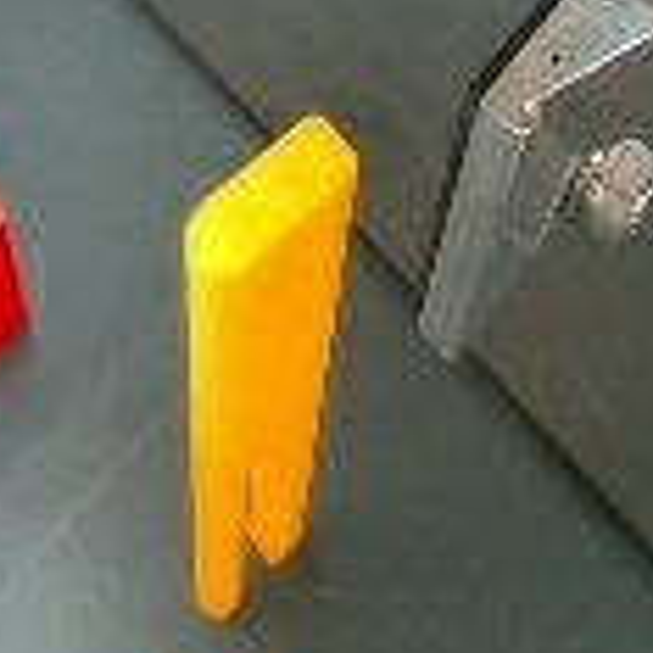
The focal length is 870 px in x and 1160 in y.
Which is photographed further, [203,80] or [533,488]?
[203,80]

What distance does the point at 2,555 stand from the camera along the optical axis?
294mm

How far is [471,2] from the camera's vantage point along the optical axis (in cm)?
33.0

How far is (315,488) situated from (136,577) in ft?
0.222

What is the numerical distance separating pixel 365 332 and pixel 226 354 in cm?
16.3

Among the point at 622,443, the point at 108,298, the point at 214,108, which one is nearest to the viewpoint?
the point at 622,443

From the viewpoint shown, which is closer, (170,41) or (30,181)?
(30,181)

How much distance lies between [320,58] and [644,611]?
0.195 meters

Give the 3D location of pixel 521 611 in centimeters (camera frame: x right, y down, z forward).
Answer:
(6.5, 7.1, 31.0)

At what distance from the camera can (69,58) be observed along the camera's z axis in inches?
15.40

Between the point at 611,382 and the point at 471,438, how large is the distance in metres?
0.050

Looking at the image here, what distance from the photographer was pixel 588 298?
0.320 m

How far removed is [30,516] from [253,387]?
135 mm

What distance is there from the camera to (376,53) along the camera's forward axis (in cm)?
34.9

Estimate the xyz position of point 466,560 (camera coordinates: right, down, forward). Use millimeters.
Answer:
(47, 60, 315)

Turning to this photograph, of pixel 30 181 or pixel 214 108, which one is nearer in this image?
pixel 30 181

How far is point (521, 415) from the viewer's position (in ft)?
1.118

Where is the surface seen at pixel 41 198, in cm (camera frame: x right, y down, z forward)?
(-12.1, -4.1, 35.7)

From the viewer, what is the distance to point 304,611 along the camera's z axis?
0.986 feet

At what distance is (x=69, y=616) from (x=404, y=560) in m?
0.115

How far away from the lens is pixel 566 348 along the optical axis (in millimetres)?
325

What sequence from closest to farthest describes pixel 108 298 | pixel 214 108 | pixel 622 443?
pixel 622 443 → pixel 108 298 → pixel 214 108

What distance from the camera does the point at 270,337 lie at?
198mm
